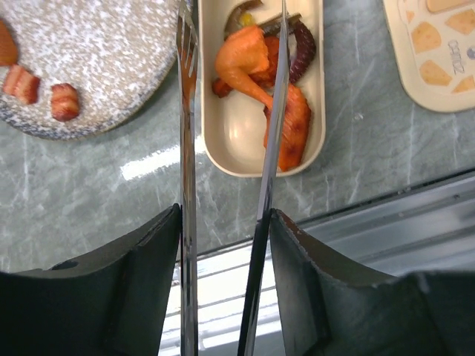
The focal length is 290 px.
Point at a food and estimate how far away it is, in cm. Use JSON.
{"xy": [64, 99], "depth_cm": 29.1}
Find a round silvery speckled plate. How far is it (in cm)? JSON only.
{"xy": [111, 48], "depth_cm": 30.0}
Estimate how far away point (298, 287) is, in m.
0.083
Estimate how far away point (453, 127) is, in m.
0.252
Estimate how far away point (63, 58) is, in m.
0.311
